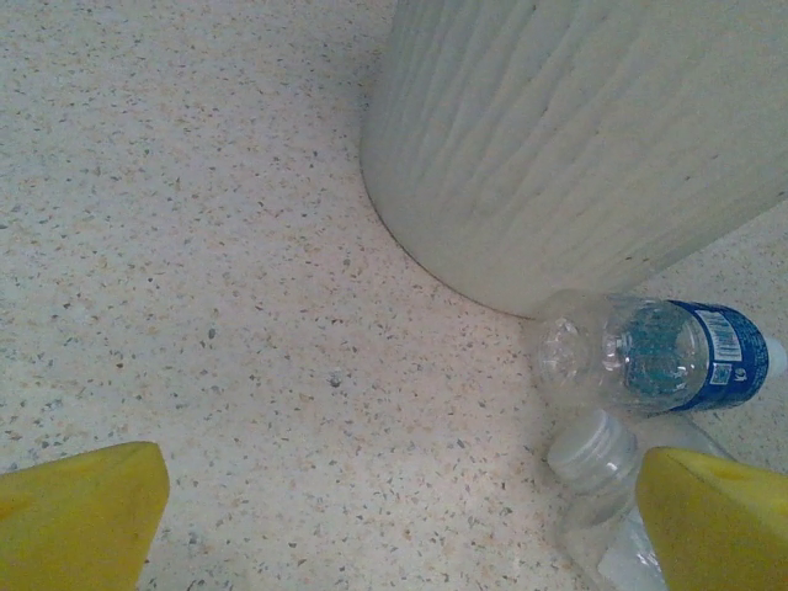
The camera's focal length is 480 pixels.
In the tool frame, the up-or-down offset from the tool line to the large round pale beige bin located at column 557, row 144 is 4.0 cm up.
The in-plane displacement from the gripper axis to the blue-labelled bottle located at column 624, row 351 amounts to 11.9 cm right and 7.0 cm down.
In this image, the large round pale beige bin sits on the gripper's right.
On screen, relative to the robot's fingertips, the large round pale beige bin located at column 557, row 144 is higher.
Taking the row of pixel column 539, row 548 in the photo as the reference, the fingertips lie above it.
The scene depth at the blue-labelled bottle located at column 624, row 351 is 25.4 cm.
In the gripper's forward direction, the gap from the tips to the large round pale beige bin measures 13.0 cm.
